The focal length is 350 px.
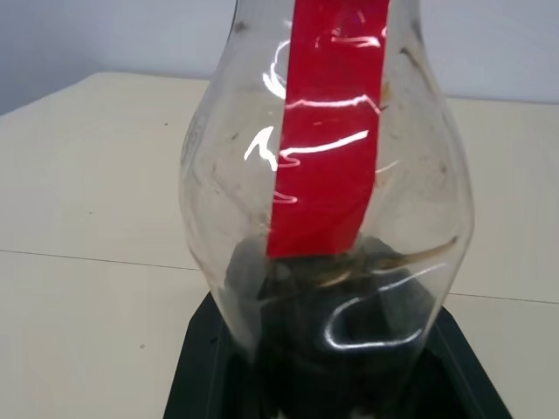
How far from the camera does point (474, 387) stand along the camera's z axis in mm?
58

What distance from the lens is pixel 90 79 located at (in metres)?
0.52

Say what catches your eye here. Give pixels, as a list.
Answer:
- bottle (327, 201)

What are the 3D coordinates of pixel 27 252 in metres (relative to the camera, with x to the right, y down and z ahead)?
(-0.146, 0.024, 0.198)

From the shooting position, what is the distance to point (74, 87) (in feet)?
1.57

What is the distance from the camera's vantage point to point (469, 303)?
0.17 meters

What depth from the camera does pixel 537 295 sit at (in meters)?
0.18

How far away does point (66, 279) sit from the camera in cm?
18.1

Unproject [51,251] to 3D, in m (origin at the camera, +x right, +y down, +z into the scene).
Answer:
(-0.133, 0.023, 0.199)

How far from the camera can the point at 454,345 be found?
6.5cm

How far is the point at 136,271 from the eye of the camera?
0.19 m
